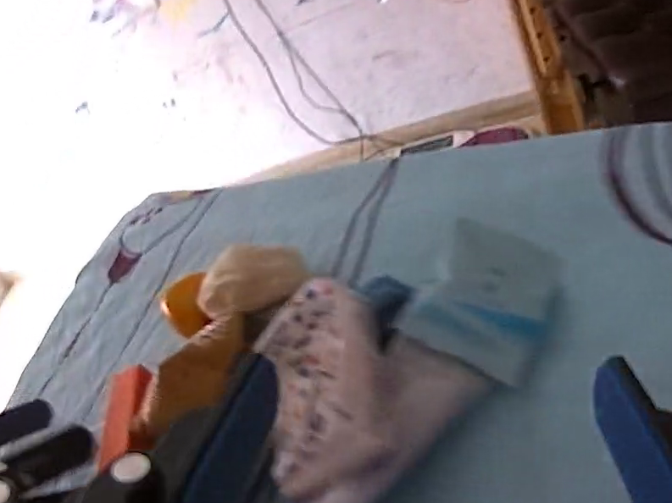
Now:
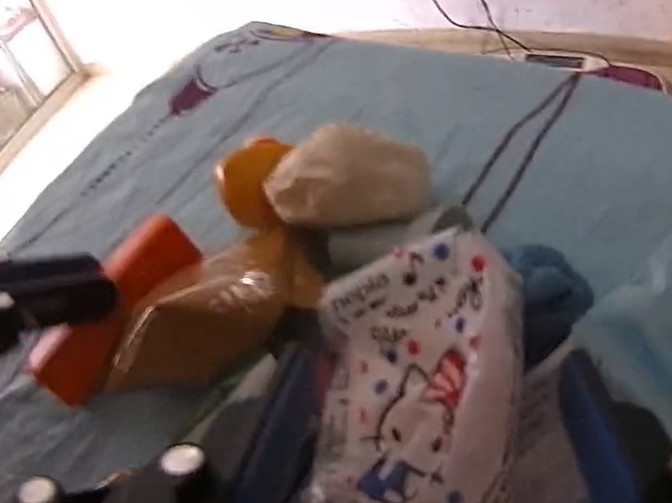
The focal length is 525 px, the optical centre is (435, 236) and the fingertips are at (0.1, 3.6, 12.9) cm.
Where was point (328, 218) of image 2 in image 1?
[244, 307]
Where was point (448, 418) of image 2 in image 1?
[332, 379]
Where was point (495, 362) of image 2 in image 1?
[351, 341]
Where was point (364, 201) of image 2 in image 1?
[264, 289]
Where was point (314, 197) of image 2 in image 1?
[230, 296]
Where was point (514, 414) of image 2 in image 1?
[376, 370]
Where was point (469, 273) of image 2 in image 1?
[326, 299]
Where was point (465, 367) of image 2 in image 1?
[338, 354]
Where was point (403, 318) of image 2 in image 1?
[304, 346]
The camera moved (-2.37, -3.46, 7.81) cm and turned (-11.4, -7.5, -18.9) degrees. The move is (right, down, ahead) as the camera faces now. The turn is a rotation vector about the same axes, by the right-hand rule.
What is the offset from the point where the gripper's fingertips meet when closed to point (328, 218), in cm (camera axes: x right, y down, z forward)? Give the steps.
In image 1: (244, 307)
Lens distortion: small
With the camera's turn undone = (244, 307) rotated by (11.4, 7.5, 18.9) degrees = (322, 151)
Disparity in y = 151 - 218 = -67 px
Pixels from centre = 151 - 236 = -85 px
Depth = (focal length × move down - pixels from centre × move ahead) / disparity = (525 × (-3.46) - (-85) × 7.81) / (-67) = (-1816.5 - (-663.85)) / (-67) = -1152.65 / (-67) = 17.2 cm
Right of the camera = (x - centre x) × depth / focal length = (328 - 435) × 17.2 / 525 = -3.5 cm
Down from the camera = (y - centre y) × depth / focal length = (218 - 236) × 17.2 / 525 = -0.6 cm
Offset = (right, down, depth) - fingertips = (-3.5, -0.6, 17.2) - (0.1, 3.6, 12.9) = (-3.6, -4.2, 4.3) cm
Between the fingers? no
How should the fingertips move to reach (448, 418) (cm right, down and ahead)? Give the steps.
In image 1: (332, 379)
Lens distortion: small
With the camera's turn undone = (332, 379) rotated by (11.4, 7.5, 18.9) degrees = (381, 243)
Disparity in y = 243 - 418 = -175 px
Pixels from centre = 243 - 236 = 7 px
Depth = (focal length × move down - pixels from centre × move ahead) / disparity = (525 × (-3.46) - 7 × 7.81) / (-175) = (-1816.5 - 54.67) / (-175) = -1871.17 / (-175) = 10.7 cm
Right of the camera ≈ 0.3 cm
Down from the camera ≈ 3.9 cm
Offset = (right, down, depth) - fingertips = (0.3, 3.9, 10.7) - (0.1, 3.6, 12.9) = (0.2, 0.3, -2.2) cm
Between the fingers? yes
